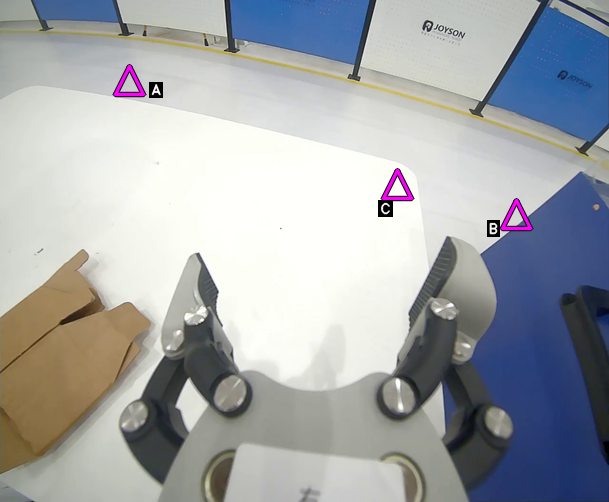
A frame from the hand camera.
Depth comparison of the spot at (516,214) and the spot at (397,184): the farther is the spot at (516,214).
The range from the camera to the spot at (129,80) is 6.3 feet.
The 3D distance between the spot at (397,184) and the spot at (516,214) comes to 6.0 feet.
